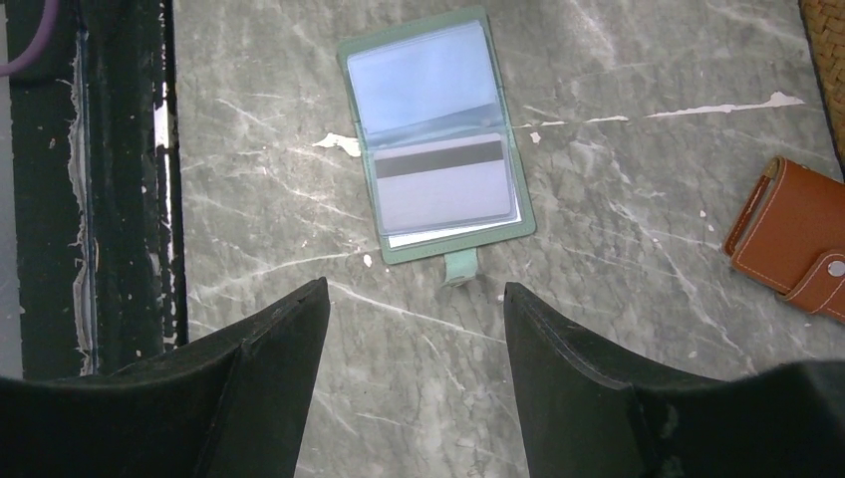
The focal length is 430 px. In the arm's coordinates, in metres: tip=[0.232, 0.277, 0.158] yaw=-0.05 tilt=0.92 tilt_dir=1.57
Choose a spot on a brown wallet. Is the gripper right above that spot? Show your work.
Brown wallet: at (784, 243)
Spot straight below the gripper: (438, 275)
Offset right in the image ~ 0.215 m
Offset up in the image ~ 0.020 m
Image right, in the arm's axes = (cos(yaw), sin(yaw)) = (cos(-0.05), sin(-0.05)) = (0.999, -0.050)
Image up, in the arm's axes = (-sin(yaw), cos(yaw)) = (0.050, 0.999)
Move = offset right * image right + offset up * image up = 0.215 * (0.999, -0.050) + 0.020 * (0.050, 0.999) = (0.216, 0.009) m
Target = tip + move = (0.232, 0.277) + (0.216, 0.009) = (0.448, 0.286) m
Distance to move = sqrt(0.216**2 + 0.009**2) = 0.216 m
Lined up (within 0.02 m)? 0.216 >= 0.02, so no
